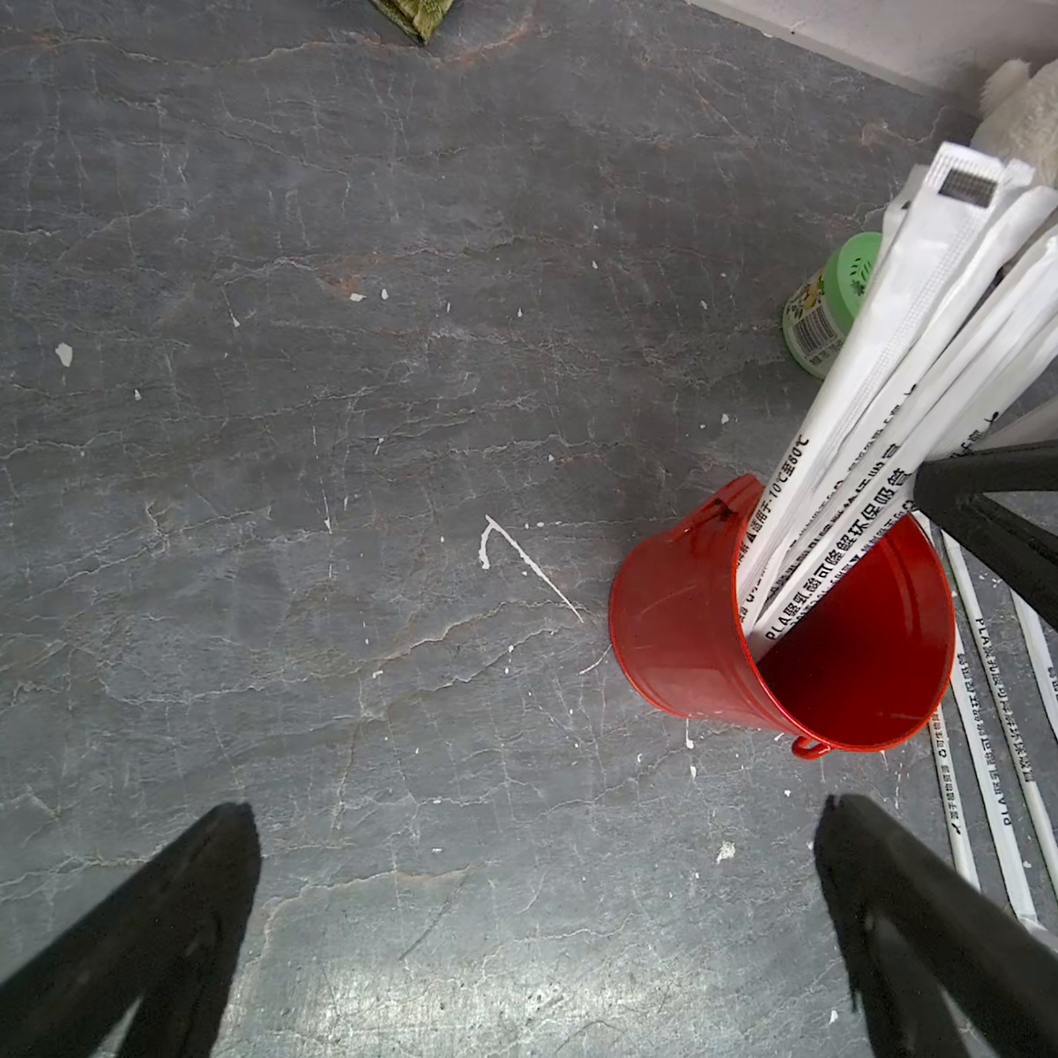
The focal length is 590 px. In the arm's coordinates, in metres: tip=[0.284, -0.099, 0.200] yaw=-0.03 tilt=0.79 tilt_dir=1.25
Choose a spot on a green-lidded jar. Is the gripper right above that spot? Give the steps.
Green-lidded jar: pixel (821, 310)
Where the gripper would land: (429, 745)
Error right in the picture ≈ 0.210 m
Error up in the picture ≈ 0.217 m
Picture right, in the arm's axes = (cos(yaw), sin(yaw)) = (cos(-0.03), sin(-0.03)) = (1.000, -0.030)
Picture up, in the arm's axes = (-sin(yaw), cos(yaw)) = (0.030, 1.000)
Move = error right × picture right + error up × picture up = 0.210 × (1.000, -0.030) + 0.217 × (0.030, 1.000) = (0.217, 0.211) m
New position = tip + move = (0.284, -0.099) + (0.217, 0.211) = (0.501, 0.112) m
Length of the move = √(0.217² + 0.211²) = 0.303 m
Lined up (within 0.02 m)? 0.303 ≥ 0.02, so no
